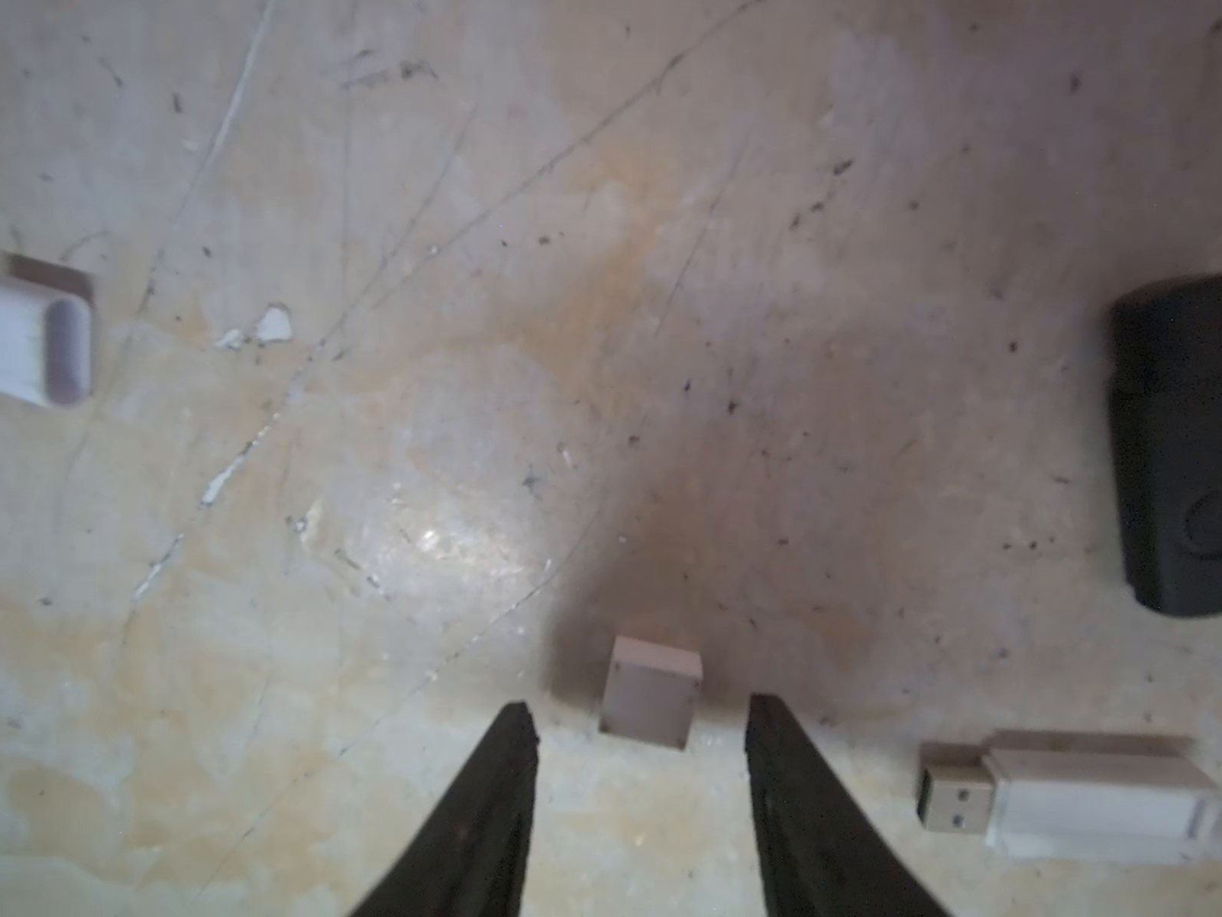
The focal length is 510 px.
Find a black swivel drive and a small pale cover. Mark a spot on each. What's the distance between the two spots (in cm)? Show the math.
Black swivel drive: at (1188, 452), depth ≈ 8.5 cm
Small pale cover: at (649, 692), depth ≈ 10.0 cm
Offset in the image plane ≈ 9.9 cm
Depth offset = 10.0 - 8.5 = 1.5 cm
Total distance = √(offset in the image plane² + depth offset²) = √(9.9² + 1.5²) = 10.0 cm
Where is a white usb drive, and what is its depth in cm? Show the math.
Position in the image: (1065, 801)
Edge pixels: (1066, 858), (1071, 752)
Size in the image = √((1071 - 1066)² + (858 - 752)²) = 106 px
Actual size ≈ 2.1 cm
Distance = focal length · actual size / size in the image = 510 · 2.1 / 106 = 10.1 cm
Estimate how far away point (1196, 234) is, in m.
0.085
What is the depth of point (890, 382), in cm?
9.2
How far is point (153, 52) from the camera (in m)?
0.085
